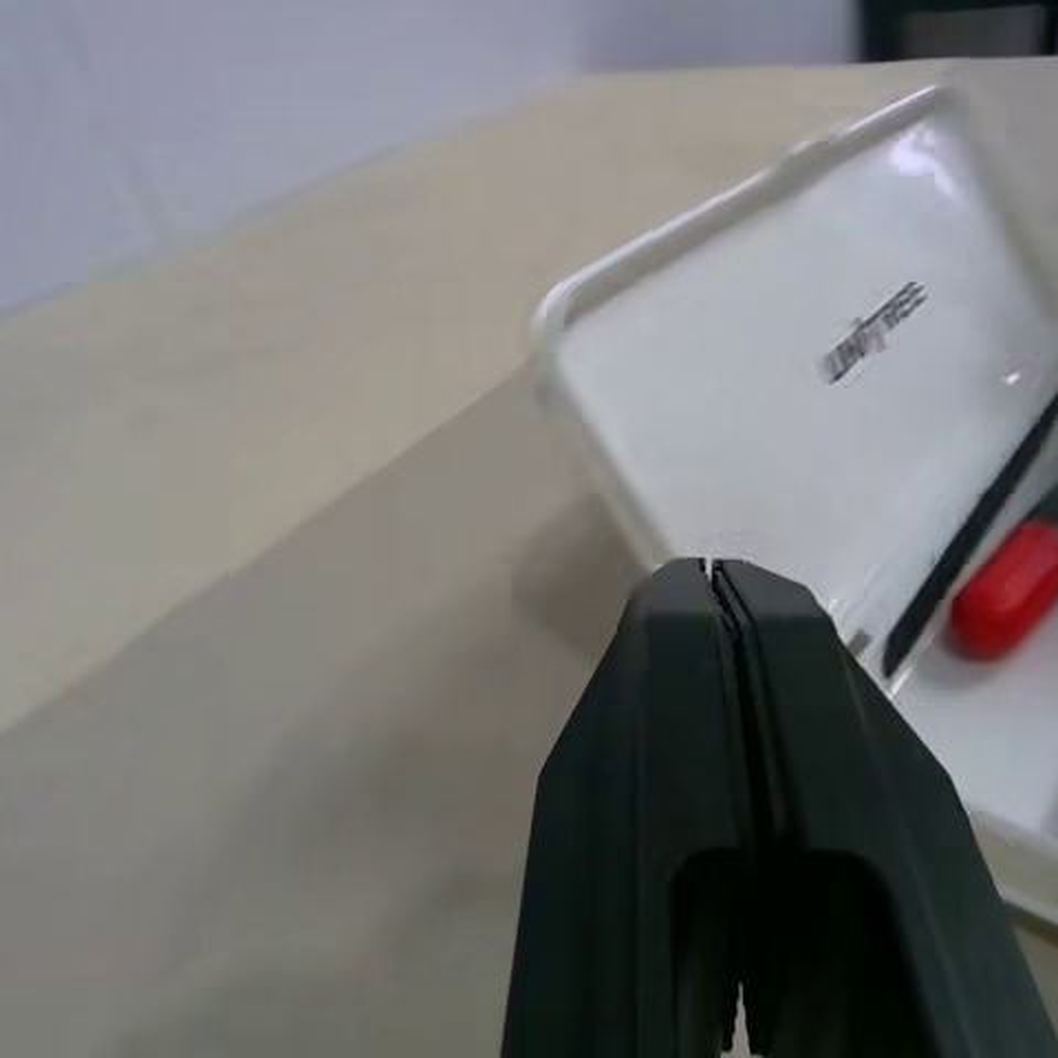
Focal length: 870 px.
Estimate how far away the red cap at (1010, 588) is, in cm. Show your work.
Physical span ≈ 1.7 cm
Edges: (985, 565), (1043, 617)
Span in pixels = sqrt((1043 - 985)^2 + (617 - 565)^2) = 78 px
Distance = focal length * physical span / span in pixels = 870 * 1.7 / 78 = 19.0 cm
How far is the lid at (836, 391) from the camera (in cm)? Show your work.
Physical span ≈ 10.4 cm
Edges: (723, 194), (934, 560)
Span in pixels = sqrt((934 - 723)^2 + (560 - 194)^2) = 422 px
Distance = focal length * physical span / span in pixels = 870 * 10.4 / 422 = 21.4 cm
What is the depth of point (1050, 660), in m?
0.201
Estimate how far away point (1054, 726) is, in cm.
18.7
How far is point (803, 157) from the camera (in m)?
0.209
